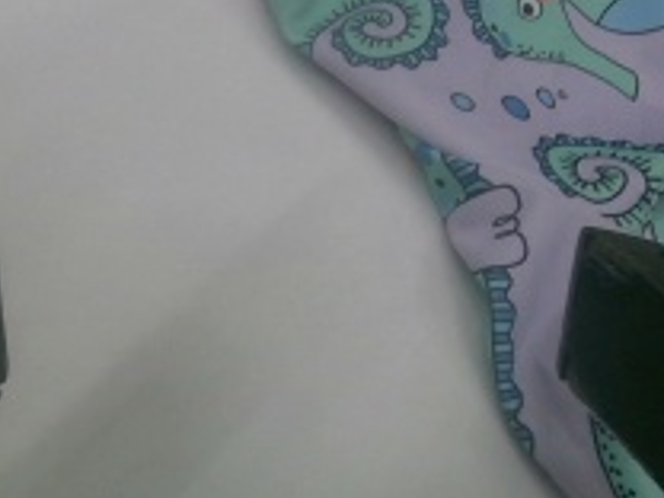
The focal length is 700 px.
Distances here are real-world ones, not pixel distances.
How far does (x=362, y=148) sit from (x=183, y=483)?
0.096 meters

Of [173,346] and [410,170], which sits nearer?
[173,346]

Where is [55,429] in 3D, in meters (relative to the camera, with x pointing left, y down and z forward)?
(0.056, 0.037, 0.135)

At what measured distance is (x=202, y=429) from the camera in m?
0.143

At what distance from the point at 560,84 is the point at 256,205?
0.095 metres

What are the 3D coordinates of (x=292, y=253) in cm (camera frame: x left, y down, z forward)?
(1.0, 0.1, 16.7)

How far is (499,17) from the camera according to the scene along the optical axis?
20.5cm

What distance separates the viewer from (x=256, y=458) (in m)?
0.143

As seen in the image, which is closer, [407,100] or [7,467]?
[7,467]

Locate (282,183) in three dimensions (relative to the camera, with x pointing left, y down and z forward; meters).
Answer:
(0.013, -0.017, 0.176)

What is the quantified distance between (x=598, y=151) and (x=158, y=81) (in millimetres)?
114

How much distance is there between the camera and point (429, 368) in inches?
6.42

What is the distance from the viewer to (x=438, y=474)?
6.00 inches

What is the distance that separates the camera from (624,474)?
0.144 meters

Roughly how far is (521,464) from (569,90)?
0.105 metres

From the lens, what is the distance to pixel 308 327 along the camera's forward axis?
16.0 centimetres

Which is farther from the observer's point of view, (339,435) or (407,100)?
(407,100)

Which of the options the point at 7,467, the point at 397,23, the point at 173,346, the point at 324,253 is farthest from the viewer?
the point at 397,23

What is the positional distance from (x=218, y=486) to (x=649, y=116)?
0.513 feet

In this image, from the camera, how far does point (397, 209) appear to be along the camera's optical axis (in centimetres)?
18.1

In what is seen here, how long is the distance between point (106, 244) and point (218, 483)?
0.059 meters

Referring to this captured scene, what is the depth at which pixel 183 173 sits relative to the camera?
0.169 metres

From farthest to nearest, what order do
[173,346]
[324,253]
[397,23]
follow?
[397,23] > [324,253] > [173,346]
